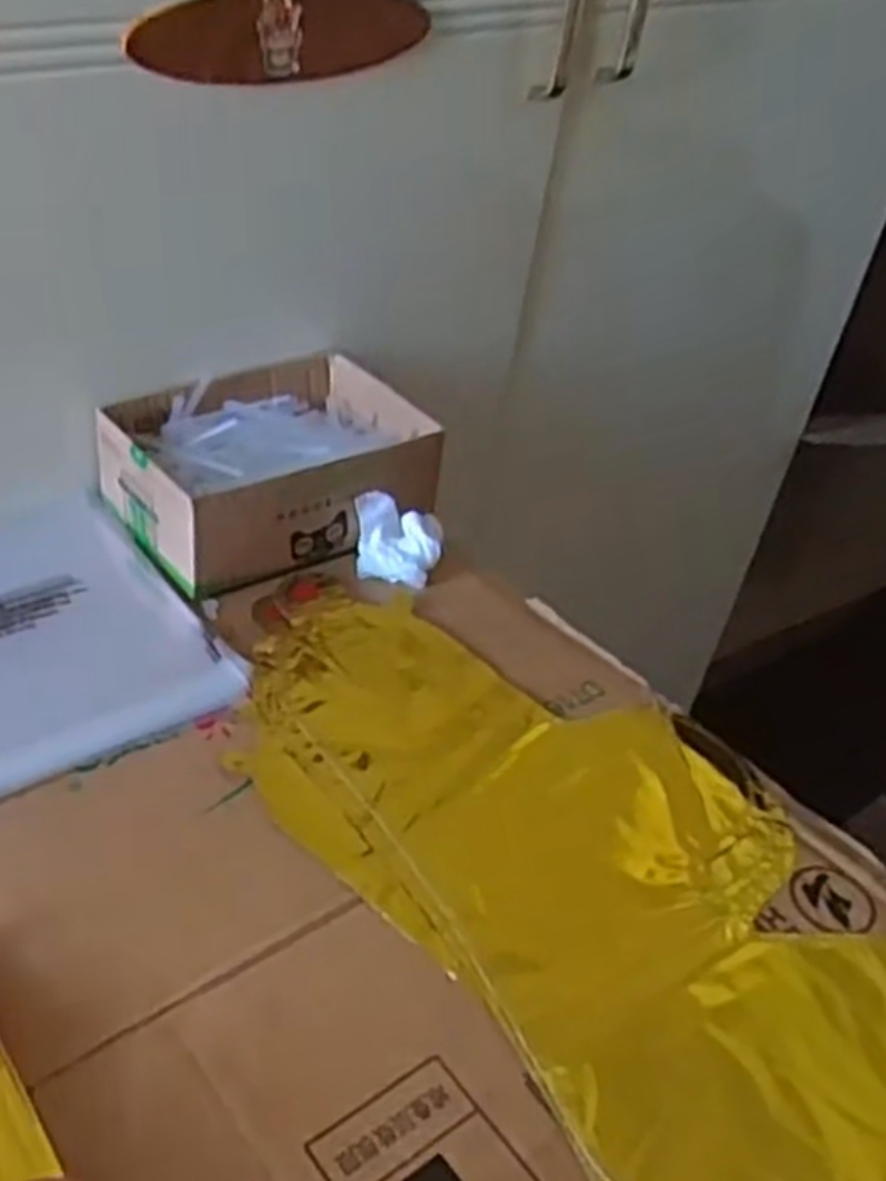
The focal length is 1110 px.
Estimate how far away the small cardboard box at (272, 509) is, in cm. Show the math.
Edges: (116, 513), (440, 426)
Real span ≈ 21.7 cm
Span in the image = √((440 − 116)² + (513 − 426)²) = 335 px
Distance from the camera = focal length × real span ÷ span in the image = 1110 × 21.7 ÷ 335 = 71.9 cm
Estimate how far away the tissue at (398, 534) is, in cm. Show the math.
Edges: (388, 494), (388, 583)
Real span ≈ 5.5 cm
Span in the image = 583 − 494 = 89 px
Distance from the camera = focal length × real span ÷ span in the image = 1110 × 5.5 ÷ 89 = 68.6 cm
